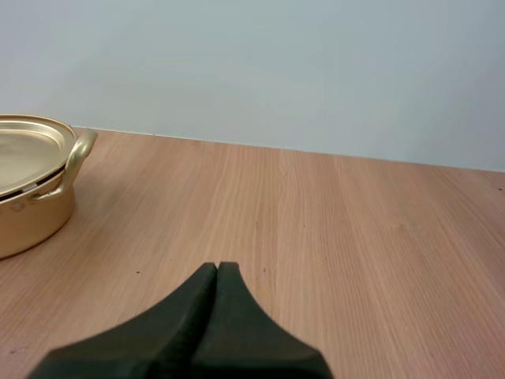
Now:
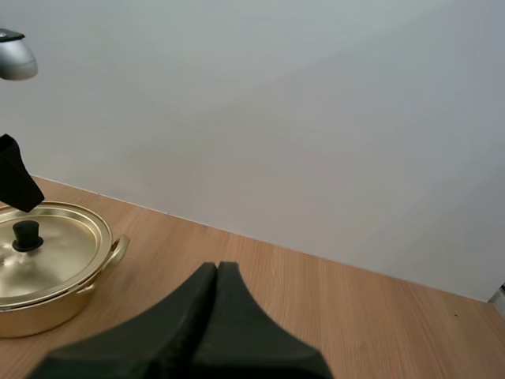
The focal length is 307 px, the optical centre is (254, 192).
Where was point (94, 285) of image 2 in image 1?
[62, 188]
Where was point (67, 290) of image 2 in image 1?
[21, 191]
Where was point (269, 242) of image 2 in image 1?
[273, 148]
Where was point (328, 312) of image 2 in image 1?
[354, 201]
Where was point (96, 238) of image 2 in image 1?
[59, 144]
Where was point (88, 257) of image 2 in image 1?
[48, 159]
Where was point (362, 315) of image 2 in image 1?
[394, 200]
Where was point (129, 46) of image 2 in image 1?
out of view
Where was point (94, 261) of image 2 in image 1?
[55, 161]
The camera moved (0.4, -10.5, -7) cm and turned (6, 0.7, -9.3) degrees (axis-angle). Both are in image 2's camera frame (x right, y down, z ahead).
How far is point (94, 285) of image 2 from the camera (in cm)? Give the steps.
In image 1: (62, 188)
Lens distortion: small
Without the rotation = (62, 188) rotated by (-6, -0.7, 9.3) degrees = (58, 189)
Parallax in y = 189 - 285 = -96 px
Pixels from centre = 189 - 192 = -3 px
Depth = (focal length * move down - pixels from centre * move ahead) / parallax = (307 * (-10.5) - (-3) * (-7)) / (-96) = (-3223.5 - 21) / (-96) = -3244.5 / (-96) = 33.8 cm
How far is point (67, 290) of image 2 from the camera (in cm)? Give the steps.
In image 1: (21, 191)
Lens distortion: small
Without the rotation = (21, 191) rotated by (-6, -0.7, 9.3) degrees = (16, 185)
Parallax in y = 185 - 290 = -105 px
Pixels from centre = 185 - 192 = -7 px
Depth = (focal length * move down - pixels from centre * move ahead) / parallax = (307 * (-10.5) - (-7) * (-7)) / (-105) = (-3223.5 - 49) / (-105) = -3272.5 / (-105) = 31.2 cm
